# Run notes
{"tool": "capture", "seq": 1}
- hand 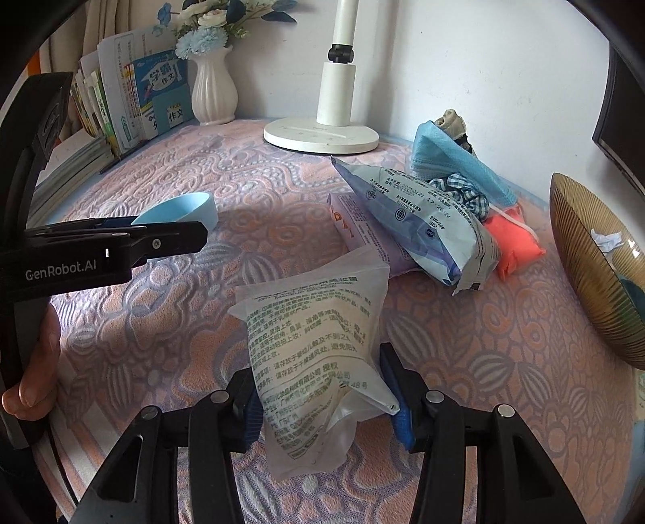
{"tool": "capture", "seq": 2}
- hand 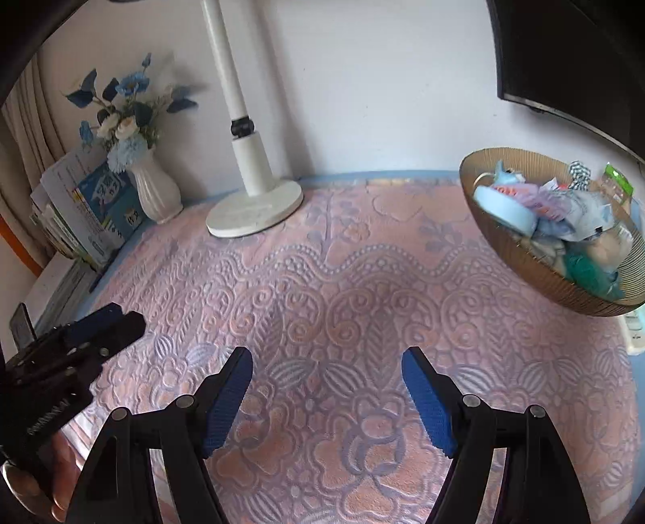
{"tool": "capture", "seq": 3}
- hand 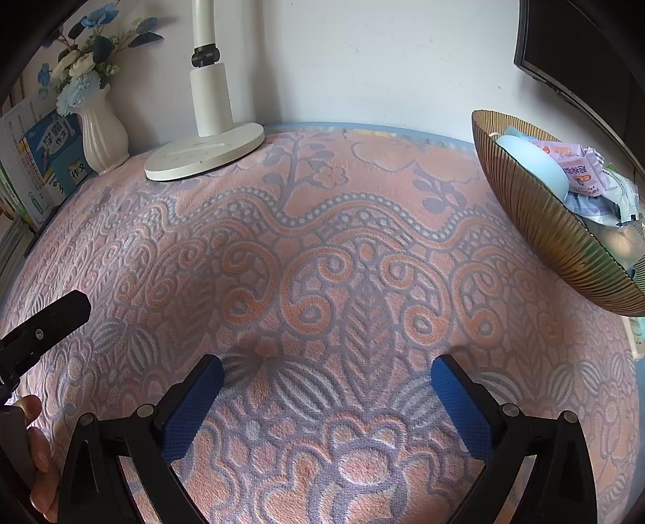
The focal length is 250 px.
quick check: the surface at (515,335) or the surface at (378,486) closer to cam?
Pretty sure it's the surface at (378,486).

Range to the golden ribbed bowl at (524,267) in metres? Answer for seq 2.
Roughly 0.142 metres from the viewpoint.

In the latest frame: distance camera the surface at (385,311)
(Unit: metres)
Approximately 0.127 metres.

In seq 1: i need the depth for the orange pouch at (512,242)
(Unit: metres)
The orange pouch at (512,242) sits about 0.150 metres away.

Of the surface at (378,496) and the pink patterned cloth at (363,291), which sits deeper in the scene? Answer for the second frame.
I think the pink patterned cloth at (363,291).

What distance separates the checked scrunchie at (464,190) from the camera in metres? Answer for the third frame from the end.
0.173 metres from the camera.

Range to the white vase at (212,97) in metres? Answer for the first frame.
The white vase at (212,97) sits about 0.324 metres away.

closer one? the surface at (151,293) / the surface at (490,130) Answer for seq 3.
The surface at (151,293).

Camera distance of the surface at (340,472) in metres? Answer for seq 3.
Somewhere near 0.083 metres.

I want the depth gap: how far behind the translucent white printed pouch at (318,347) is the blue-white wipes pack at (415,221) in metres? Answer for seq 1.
About 0.048 metres further away.

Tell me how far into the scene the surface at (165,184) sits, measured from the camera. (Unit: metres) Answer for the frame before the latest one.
About 0.412 metres from the camera.

